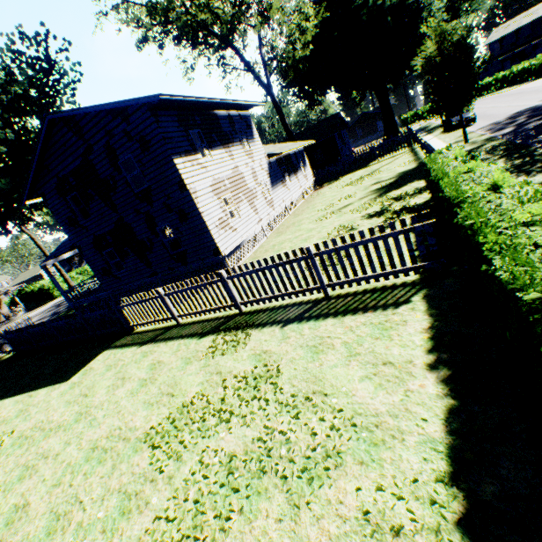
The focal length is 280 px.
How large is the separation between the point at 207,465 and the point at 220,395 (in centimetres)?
160

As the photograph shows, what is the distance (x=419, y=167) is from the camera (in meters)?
18.7

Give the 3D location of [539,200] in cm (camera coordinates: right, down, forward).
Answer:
(427, -113, 447)

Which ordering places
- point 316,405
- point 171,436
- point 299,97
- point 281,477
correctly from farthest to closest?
point 299,97
point 171,436
point 316,405
point 281,477

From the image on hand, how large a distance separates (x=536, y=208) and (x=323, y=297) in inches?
197

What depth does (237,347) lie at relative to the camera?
7723 mm

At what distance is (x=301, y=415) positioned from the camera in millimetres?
4837

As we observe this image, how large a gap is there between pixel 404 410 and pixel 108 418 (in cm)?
709

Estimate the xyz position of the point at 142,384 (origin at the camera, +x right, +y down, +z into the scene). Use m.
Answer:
(-3.66, 3.26, 8.06)

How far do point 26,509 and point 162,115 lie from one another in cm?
1355

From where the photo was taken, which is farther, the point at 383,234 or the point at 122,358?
the point at 122,358

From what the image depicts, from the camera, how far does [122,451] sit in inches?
232

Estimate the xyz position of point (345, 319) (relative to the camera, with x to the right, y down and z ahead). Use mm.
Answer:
(1796, 1177, 6805)

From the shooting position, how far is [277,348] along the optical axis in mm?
6895

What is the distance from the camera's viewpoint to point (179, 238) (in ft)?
47.7

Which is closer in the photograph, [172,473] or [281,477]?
[281,477]

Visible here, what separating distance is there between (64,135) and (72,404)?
12.8 meters

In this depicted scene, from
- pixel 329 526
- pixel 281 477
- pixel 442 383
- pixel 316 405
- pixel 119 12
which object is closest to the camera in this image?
pixel 329 526

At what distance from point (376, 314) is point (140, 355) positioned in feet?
26.7

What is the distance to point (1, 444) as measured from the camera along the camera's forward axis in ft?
27.2

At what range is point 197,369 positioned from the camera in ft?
24.8

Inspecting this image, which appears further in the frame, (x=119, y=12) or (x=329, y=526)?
(x=119, y=12)

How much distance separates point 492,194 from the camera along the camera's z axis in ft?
18.4
